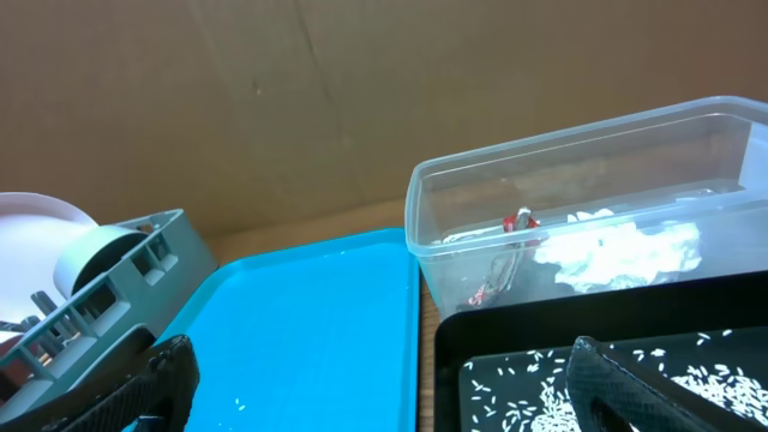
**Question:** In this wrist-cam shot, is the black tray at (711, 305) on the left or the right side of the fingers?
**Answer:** Easy: right.

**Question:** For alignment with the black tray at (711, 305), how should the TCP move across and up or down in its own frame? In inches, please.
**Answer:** Shift 8.8 in right and 3.7 in down.

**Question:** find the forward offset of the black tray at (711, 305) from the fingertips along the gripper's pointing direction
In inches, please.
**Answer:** The black tray at (711, 305) is 5.7 in ahead.

